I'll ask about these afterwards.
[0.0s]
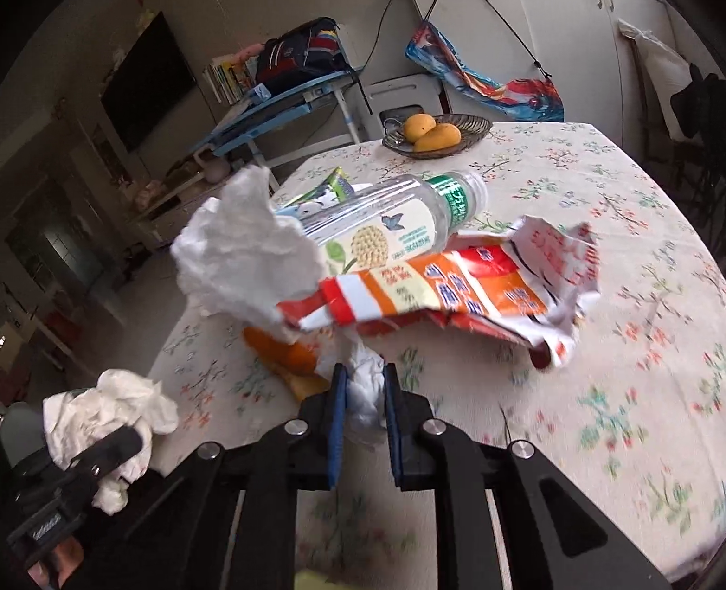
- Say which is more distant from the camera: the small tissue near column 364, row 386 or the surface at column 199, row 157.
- the surface at column 199, row 157
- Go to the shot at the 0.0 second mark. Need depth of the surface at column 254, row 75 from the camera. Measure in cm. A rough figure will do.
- roughly 107cm
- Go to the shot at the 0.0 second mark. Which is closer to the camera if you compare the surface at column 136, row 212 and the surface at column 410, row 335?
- the surface at column 410, row 335
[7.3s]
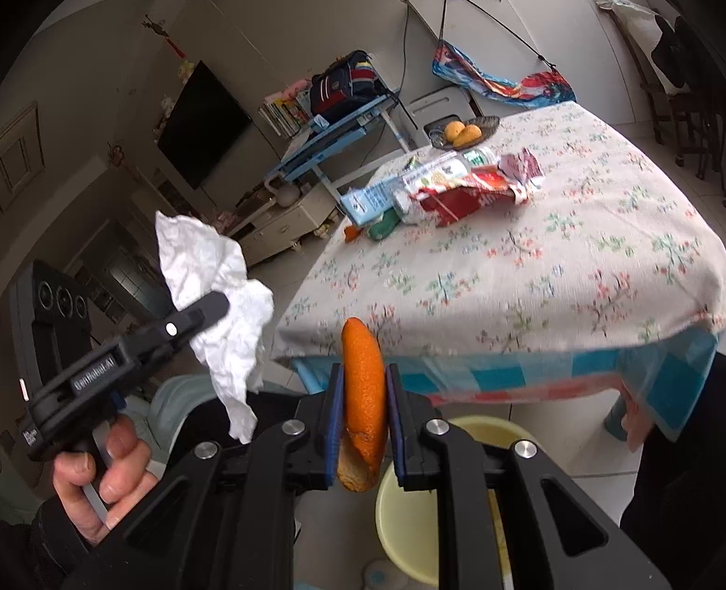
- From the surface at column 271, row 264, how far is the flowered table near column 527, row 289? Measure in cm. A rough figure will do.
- roughly 227cm
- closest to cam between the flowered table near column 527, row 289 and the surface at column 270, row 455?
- the surface at column 270, row 455
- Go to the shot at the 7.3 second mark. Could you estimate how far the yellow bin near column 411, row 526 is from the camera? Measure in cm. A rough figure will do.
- roughly 30cm
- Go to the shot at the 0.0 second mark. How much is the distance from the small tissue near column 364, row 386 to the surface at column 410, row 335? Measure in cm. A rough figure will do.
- roughly 6cm
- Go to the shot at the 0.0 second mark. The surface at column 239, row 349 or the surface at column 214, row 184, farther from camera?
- the surface at column 214, row 184
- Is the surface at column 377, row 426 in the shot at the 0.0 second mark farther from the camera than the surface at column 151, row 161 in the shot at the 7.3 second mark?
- no
